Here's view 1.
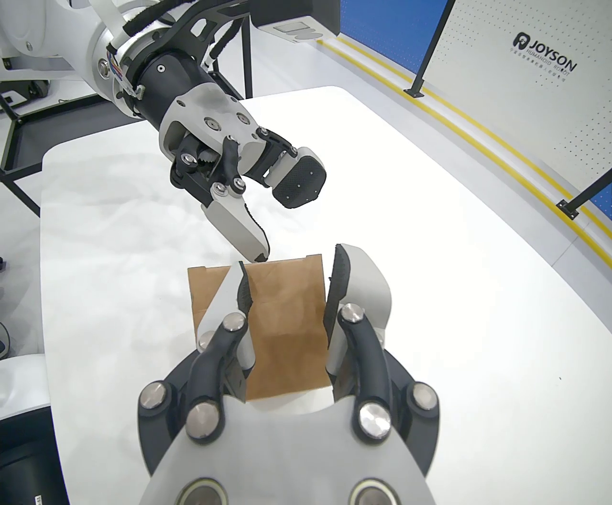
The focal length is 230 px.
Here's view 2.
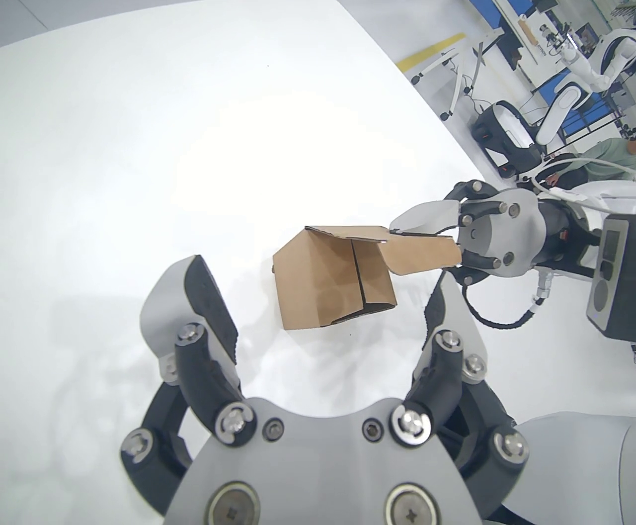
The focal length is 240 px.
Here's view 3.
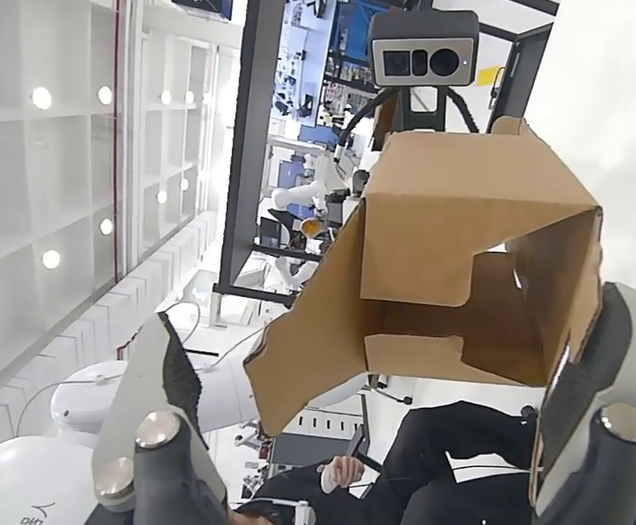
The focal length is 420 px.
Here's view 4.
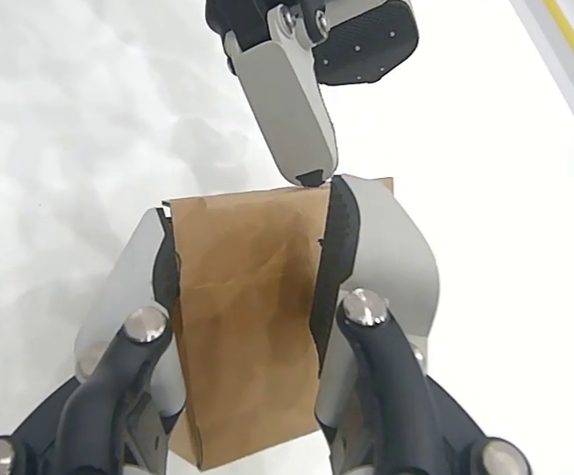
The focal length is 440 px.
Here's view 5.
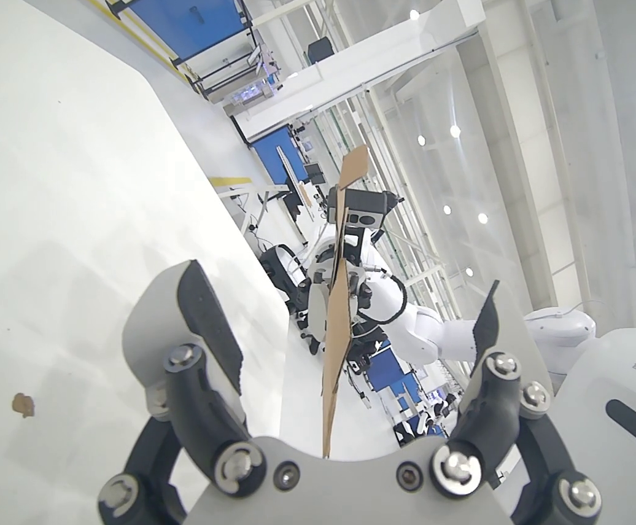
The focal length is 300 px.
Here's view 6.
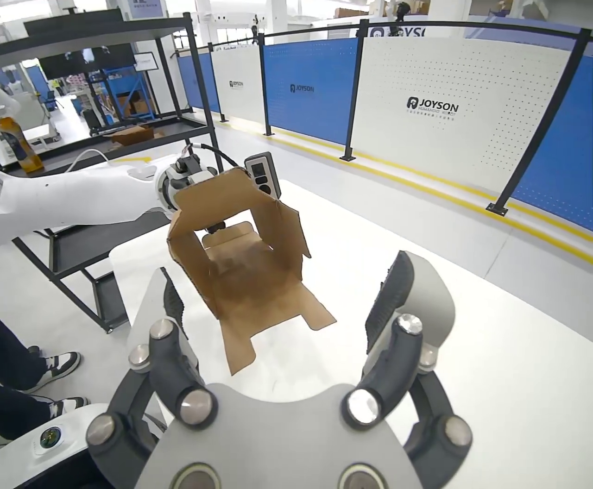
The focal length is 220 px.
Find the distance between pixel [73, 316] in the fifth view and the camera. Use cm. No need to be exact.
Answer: 21cm
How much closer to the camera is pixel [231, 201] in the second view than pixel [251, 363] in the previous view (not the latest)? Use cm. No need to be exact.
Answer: 18cm
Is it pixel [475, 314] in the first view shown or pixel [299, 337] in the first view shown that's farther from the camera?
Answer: pixel [475, 314] in the first view shown
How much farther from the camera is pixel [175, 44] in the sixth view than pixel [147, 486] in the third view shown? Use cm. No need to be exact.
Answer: 326cm
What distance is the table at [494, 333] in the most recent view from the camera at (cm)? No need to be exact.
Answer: 36cm
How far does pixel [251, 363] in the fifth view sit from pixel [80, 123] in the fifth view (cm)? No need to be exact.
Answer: 35cm
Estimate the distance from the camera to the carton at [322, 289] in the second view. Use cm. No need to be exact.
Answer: 19cm
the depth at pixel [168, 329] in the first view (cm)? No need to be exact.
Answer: 23cm
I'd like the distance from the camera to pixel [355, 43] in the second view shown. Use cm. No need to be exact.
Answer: 47cm
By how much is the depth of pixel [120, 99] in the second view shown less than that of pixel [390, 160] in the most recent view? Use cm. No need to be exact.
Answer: 199cm
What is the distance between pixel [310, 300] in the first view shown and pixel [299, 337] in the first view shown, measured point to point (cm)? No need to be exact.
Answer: 2cm
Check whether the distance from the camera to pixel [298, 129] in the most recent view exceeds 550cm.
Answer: no
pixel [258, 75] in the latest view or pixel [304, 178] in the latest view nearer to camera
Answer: pixel [304, 178] in the latest view
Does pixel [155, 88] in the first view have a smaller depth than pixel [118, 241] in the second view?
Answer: yes
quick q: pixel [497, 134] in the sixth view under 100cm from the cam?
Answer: no
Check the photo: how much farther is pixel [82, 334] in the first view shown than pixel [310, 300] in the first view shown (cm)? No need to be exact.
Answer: 8cm
